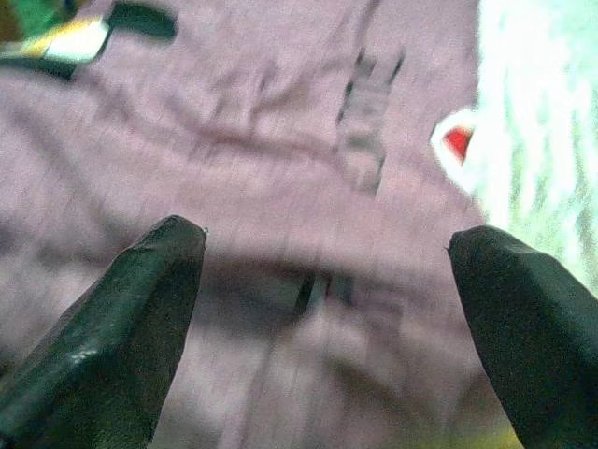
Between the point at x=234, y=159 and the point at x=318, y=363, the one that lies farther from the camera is the point at x=234, y=159.
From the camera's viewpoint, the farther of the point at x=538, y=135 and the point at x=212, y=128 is the point at x=538, y=135.
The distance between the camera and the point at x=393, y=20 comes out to 45.3cm.
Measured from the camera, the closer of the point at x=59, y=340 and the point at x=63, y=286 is the point at x=59, y=340.
